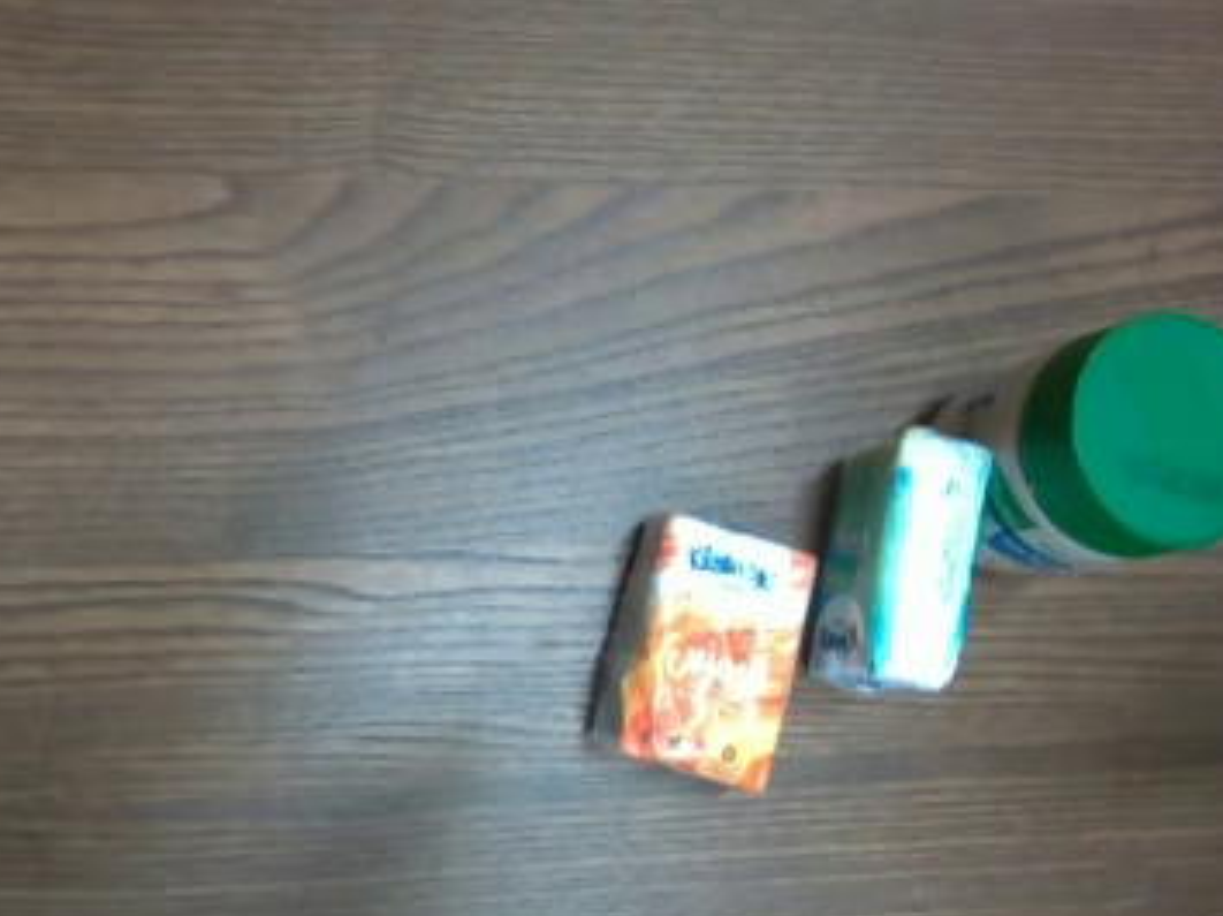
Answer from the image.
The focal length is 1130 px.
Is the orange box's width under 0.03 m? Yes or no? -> No
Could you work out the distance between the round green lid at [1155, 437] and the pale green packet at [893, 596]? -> 0.080 m
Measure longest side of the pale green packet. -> 0.076 m
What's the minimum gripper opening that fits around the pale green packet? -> 0.044 m
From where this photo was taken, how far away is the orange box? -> 0.337 m
